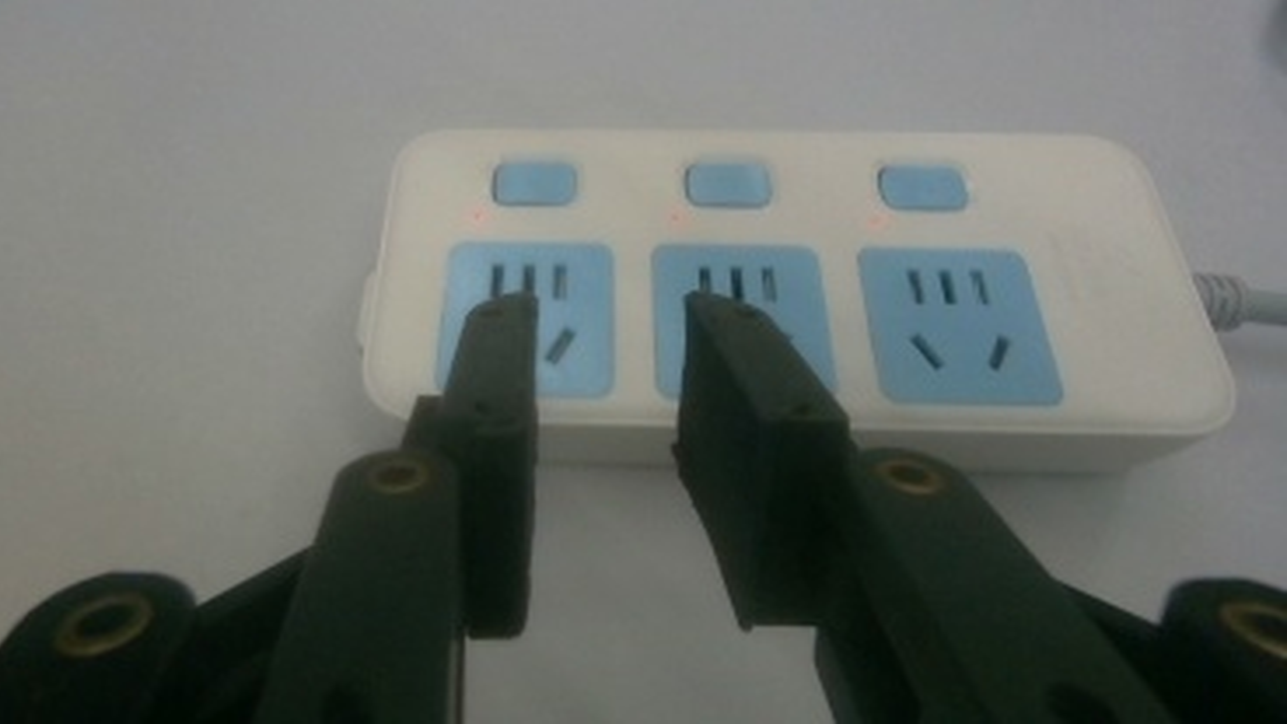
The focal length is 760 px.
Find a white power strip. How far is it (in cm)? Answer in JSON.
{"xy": [960, 260], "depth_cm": 15.6}
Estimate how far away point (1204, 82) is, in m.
0.216
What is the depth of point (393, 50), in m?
0.228
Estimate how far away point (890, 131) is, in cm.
21.1
